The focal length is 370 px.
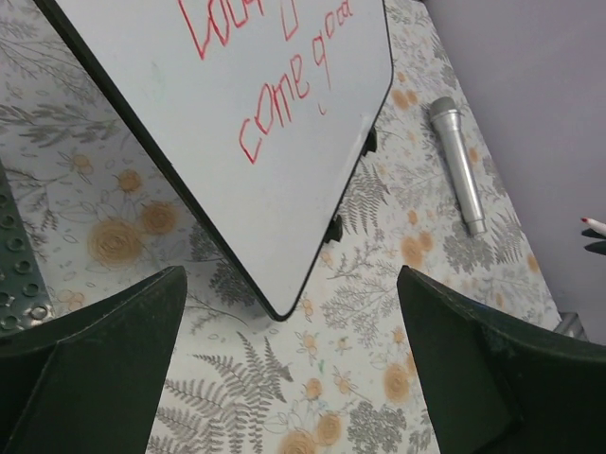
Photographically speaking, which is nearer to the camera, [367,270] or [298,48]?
[298,48]

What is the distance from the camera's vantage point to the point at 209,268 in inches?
12.92

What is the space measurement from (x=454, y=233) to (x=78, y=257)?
509 mm

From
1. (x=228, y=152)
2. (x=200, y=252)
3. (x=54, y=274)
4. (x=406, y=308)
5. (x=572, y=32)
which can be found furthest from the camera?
(x=572, y=32)

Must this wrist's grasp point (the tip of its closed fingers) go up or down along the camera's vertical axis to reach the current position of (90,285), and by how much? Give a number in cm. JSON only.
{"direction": "down", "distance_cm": 2.2}

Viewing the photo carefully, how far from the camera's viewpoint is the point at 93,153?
0.983ft

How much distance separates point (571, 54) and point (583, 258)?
1.244ft

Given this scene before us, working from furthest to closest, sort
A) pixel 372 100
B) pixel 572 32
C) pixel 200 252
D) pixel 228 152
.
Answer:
pixel 572 32
pixel 372 100
pixel 200 252
pixel 228 152

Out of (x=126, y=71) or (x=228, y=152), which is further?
(x=228, y=152)

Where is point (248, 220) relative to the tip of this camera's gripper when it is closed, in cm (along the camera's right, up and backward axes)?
(-3.2, 2.5, -11.6)

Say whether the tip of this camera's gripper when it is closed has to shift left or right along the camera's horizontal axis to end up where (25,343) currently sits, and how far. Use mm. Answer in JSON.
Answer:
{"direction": "left", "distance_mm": 53}

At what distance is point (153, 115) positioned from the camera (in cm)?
18.6

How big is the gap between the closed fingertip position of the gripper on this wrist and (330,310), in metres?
0.254

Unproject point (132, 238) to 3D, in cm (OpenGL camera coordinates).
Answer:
(-13.1, -0.7, -29.7)

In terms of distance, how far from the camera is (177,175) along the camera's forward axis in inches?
8.06

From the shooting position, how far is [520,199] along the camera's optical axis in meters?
0.762

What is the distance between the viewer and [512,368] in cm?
7.1

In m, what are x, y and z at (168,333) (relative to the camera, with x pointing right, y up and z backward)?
(-0.044, -0.036, -0.128)

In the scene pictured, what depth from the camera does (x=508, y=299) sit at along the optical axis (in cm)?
61.6

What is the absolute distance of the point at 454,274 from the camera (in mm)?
543

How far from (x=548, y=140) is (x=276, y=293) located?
68.5 cm

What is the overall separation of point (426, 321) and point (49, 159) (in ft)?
0.959

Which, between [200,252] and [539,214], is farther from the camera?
[539,214]

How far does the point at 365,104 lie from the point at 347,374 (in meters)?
0.310

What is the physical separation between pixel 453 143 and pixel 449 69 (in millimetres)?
247

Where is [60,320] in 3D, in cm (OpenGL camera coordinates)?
(-5.8, -2.2, -9.1)

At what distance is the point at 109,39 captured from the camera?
16.2cm
